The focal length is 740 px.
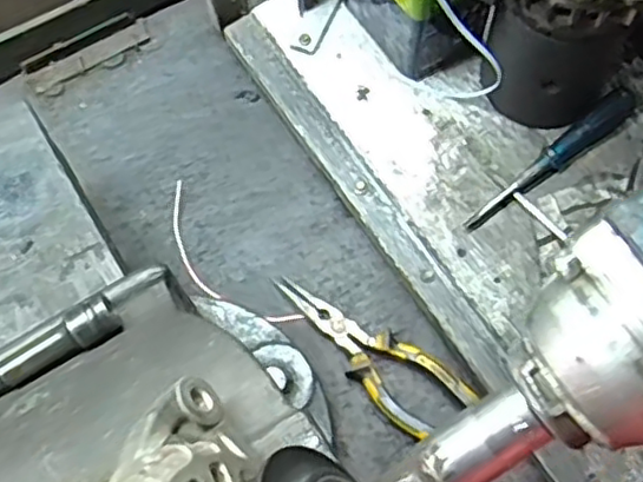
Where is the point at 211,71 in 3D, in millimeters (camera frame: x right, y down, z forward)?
(-110, -174, 760)

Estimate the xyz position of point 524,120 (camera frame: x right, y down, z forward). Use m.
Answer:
(0.189, -0.112, 0.673)

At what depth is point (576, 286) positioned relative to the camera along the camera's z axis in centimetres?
19.3

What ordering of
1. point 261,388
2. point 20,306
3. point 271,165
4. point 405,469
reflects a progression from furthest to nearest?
point 271,165 → point 20,306 → point 261,388 → point 405,469

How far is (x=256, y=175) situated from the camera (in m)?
0.712

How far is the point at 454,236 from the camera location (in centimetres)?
63.9

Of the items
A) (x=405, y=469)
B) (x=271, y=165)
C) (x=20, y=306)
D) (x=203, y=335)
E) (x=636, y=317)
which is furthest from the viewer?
(x=271, y=165)

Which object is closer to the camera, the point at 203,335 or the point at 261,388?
the point at 261,388

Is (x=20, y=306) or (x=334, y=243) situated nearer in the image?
(x=20, y=306)

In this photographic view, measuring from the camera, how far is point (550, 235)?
0.626m

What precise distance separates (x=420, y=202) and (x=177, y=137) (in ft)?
0.825

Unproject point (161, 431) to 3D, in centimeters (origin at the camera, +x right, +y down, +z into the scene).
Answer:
(-6.0, 7.2, 28.9)

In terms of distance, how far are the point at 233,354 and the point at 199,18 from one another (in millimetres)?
503

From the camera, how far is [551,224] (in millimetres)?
632

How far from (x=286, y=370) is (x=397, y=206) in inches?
6.90

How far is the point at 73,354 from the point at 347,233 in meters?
0.302

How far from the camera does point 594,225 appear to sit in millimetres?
191

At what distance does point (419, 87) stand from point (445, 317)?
8.83 inches

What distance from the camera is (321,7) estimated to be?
738 millimetres

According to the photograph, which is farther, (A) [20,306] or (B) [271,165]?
(B) [271,165]

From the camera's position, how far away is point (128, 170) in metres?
0.721

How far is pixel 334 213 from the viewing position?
684 mm

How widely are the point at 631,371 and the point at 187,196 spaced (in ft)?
1.851
